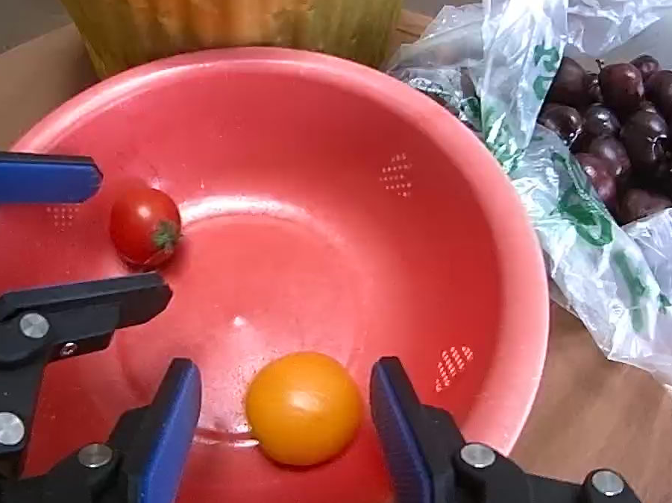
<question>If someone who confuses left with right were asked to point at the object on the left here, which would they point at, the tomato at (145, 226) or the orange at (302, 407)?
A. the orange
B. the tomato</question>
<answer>A</answer>
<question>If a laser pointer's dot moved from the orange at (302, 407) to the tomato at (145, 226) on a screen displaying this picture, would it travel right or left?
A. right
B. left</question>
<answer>B</answer>
